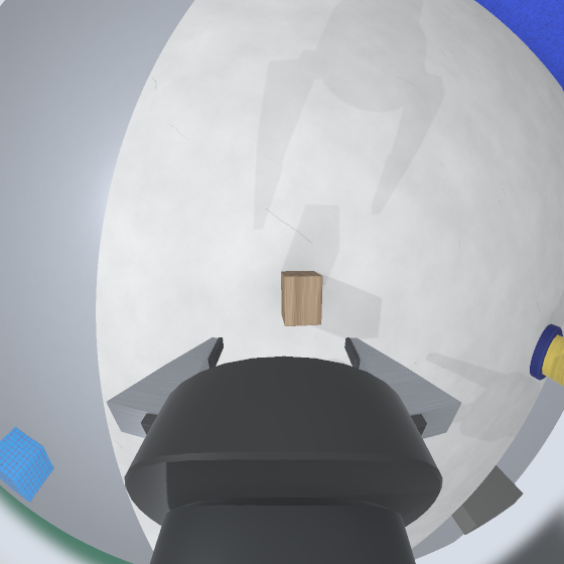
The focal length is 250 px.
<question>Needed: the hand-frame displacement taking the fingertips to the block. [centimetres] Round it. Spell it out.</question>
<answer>right: one centimetre; up: two centimetres; forward: two centimetres</answer>
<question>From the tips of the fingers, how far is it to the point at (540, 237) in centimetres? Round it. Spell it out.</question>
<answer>thirty-five centimetres</answer>
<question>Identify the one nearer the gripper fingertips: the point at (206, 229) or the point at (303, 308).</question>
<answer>the point at (303, 308)</answer>
